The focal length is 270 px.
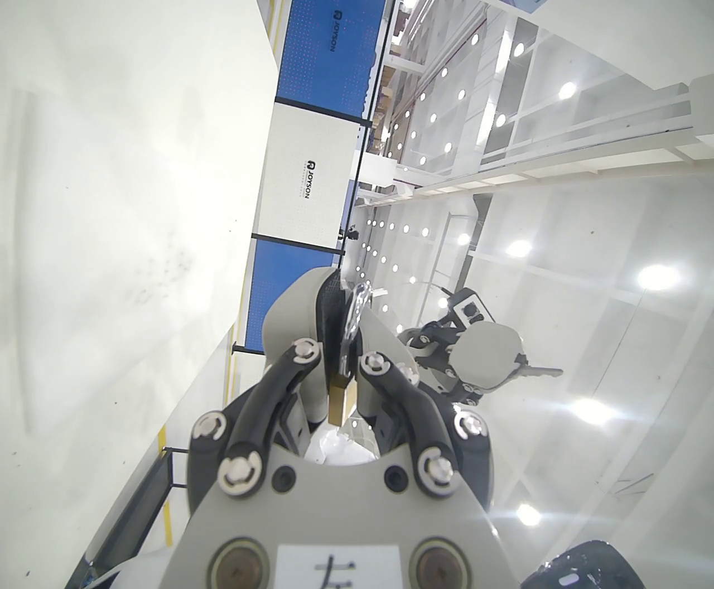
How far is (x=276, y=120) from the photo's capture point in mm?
2749

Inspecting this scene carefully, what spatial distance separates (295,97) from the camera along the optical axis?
2.682 metres

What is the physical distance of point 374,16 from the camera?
244.2 cm

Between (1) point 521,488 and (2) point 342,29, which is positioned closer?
(2) point 342,29

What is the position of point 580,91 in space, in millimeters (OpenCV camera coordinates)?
(5539, -4812, 5709)

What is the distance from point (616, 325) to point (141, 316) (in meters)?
7.805

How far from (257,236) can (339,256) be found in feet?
3.270

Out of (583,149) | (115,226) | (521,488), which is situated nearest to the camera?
(115,226)

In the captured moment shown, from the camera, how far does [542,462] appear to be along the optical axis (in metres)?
6.617

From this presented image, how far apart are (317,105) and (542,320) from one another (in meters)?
7.163

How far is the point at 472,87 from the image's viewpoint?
7.874m

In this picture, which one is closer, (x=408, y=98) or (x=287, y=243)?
(x=287, y=243)

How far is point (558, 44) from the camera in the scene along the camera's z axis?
6.071m

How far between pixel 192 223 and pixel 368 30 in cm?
335.6

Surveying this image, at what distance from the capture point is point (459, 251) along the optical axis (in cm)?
886.1

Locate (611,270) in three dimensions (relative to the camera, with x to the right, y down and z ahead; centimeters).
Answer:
(570.9, -53.8, 540.6)

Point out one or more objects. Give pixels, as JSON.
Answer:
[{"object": "lock", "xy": [336, 399]}, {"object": "key", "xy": [539, 371]}]

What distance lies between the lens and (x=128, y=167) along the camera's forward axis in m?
0.189
